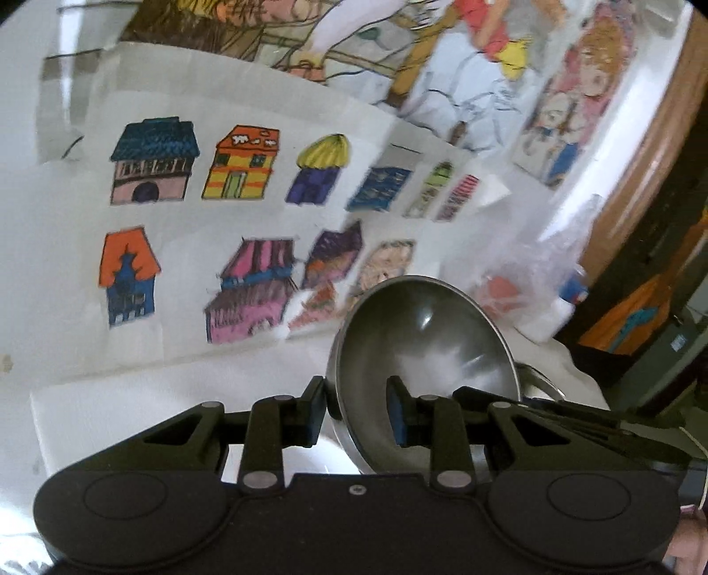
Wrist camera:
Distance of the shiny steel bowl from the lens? Roughly 17.4 centimetres.
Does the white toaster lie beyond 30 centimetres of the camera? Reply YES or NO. I can't tell, because I don't see any white toaster.
